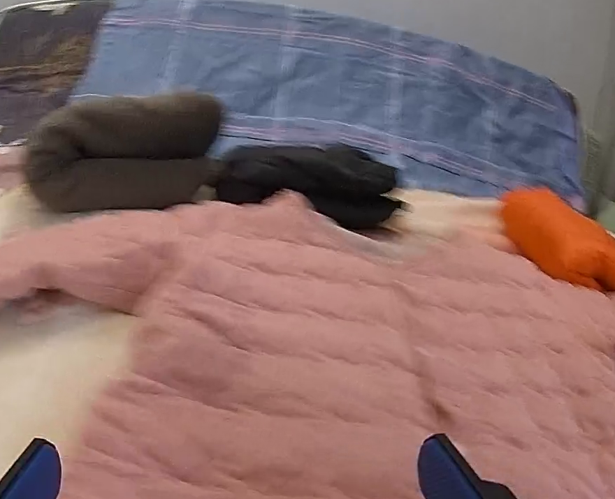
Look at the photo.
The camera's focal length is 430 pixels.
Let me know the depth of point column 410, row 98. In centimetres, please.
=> 115.2 centimetres
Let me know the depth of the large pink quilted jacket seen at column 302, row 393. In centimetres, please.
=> 23.8 centimetres
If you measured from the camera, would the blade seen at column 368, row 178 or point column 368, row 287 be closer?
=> I can't spot any blade.
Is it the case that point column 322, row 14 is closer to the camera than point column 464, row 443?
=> nope
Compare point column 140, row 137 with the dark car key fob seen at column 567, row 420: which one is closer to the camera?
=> There isn't a dark car key fob in this view.
